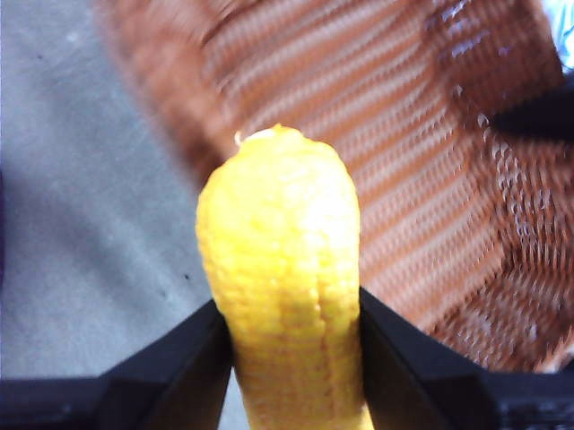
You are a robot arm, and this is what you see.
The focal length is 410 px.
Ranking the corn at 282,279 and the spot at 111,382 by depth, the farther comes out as the corn at 282,279.
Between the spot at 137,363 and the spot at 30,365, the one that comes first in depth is the spot at 137,363.
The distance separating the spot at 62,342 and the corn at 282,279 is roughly 10.7 inches.
